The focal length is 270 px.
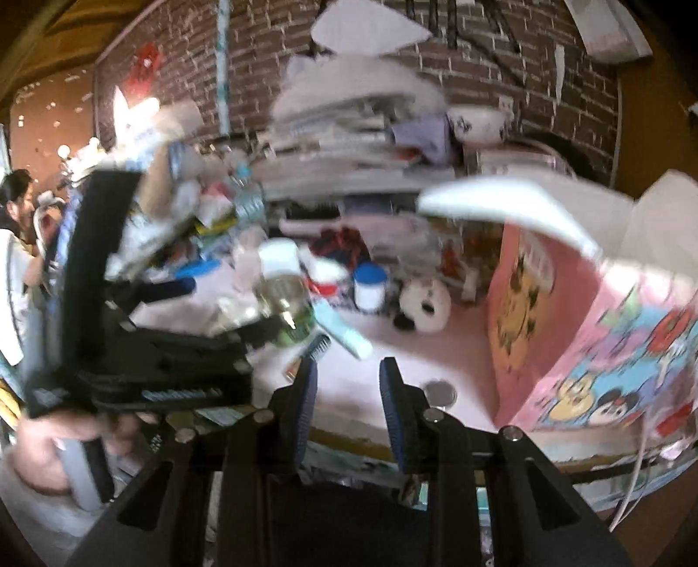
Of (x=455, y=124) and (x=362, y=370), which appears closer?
(x=362, y=370)

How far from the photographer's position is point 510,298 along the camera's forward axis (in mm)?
167

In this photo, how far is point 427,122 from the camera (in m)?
0.36

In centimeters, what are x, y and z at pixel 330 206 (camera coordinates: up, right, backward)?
(13.0, -2.7, -37.7)

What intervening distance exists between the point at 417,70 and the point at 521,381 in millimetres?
718

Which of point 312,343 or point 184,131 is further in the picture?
point 184,131

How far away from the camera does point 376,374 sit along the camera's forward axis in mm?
199

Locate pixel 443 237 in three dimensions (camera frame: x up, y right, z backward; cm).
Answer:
(8.2, 13.2, -35.4)

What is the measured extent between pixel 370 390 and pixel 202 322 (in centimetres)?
18.5

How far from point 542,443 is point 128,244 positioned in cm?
49.1

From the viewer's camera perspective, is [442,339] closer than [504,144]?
Yes

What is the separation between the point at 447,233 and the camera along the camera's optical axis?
0.36 m

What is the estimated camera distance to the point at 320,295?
0.28m

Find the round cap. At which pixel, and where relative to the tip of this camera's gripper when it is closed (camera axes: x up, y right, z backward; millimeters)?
[441, 393], offset (-35, 67, -51)

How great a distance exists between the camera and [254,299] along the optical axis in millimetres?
279

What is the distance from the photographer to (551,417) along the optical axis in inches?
4.71

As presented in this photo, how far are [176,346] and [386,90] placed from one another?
0.54 m

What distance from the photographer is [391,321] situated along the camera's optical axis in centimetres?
24.6
